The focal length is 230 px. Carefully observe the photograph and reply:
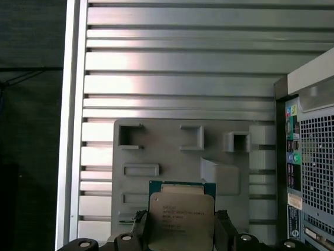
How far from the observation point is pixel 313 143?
0.291m

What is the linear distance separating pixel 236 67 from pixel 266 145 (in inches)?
5.43

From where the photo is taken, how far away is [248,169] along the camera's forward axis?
0.371m

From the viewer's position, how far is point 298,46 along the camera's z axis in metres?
0.390

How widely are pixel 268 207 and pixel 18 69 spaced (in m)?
1.146

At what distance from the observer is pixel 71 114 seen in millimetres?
390

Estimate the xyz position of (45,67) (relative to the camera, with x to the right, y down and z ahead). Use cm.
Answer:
(-58.5, -27.8, 112.4)

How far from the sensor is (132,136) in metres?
0.376

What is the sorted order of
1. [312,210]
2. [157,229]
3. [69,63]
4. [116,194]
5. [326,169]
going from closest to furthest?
[157,229] → [326,169] → [312,210] → [116,194] → [69,63]

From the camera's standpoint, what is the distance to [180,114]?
1.260 ft

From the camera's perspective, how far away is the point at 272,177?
1.226 feet

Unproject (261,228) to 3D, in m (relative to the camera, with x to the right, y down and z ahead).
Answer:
(0.150, 0.164, 0.367)

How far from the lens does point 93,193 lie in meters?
0.378

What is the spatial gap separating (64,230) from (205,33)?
398 millimetres

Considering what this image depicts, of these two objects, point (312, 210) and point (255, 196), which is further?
point (255, 196)

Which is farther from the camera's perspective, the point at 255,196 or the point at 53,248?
the point at 53,248

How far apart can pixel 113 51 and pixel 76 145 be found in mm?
170
